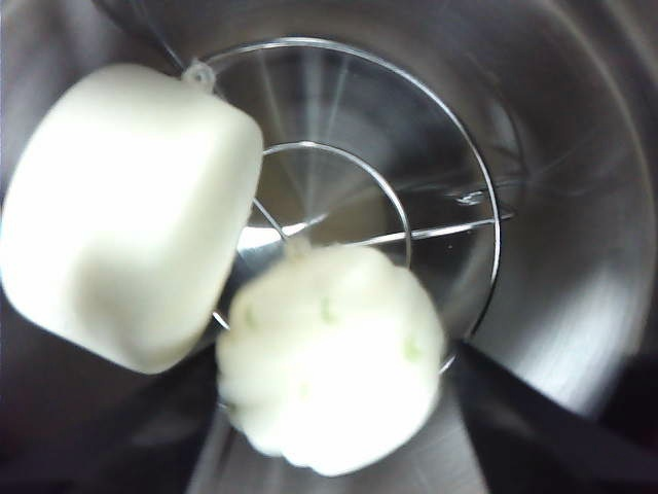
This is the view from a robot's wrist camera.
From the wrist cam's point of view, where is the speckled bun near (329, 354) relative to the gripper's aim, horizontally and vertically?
left by 0.1 inches, up by 0.4 inches
